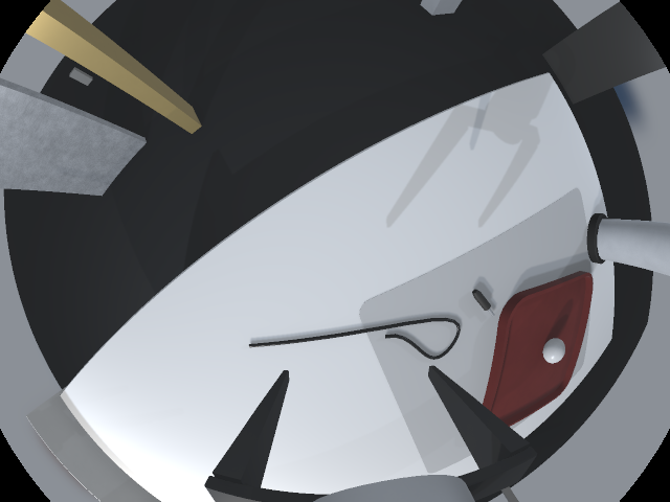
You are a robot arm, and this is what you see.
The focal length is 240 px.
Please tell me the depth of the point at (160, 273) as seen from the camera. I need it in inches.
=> about 43.0 inches
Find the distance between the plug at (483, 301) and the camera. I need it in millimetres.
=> about 227 millimetres
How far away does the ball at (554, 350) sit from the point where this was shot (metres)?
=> about 0.218 metres
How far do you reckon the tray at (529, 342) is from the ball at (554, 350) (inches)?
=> about 1.9 inches
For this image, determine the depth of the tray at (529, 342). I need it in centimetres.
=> about 24.5 centimetres
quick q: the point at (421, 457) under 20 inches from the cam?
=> yes
